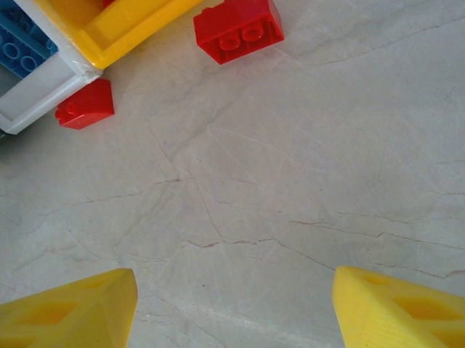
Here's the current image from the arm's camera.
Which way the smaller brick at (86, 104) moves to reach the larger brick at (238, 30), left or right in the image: right.
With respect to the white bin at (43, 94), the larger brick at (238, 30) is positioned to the right in the frame.
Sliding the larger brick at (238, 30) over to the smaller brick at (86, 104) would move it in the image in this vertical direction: down.
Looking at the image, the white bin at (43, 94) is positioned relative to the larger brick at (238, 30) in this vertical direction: down.
